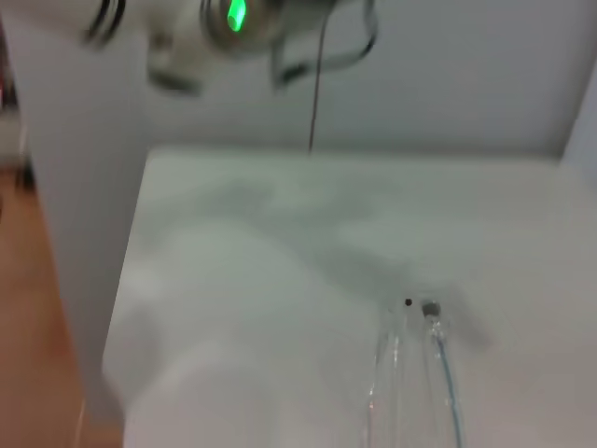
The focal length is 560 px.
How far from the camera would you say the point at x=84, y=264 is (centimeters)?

Looks like 89.1 centimetres.

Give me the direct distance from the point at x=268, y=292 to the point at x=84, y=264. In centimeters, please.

It's about 47.4 centimetres.

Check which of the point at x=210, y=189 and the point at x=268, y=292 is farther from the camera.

I think the point at x=210, y=189.

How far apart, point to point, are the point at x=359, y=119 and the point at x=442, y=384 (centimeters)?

Roughly 44.0 centimetres in a straight line.

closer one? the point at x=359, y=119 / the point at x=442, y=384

The point at x=442, y=384 is in front.

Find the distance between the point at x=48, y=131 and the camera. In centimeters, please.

About 75.4 centimetres.

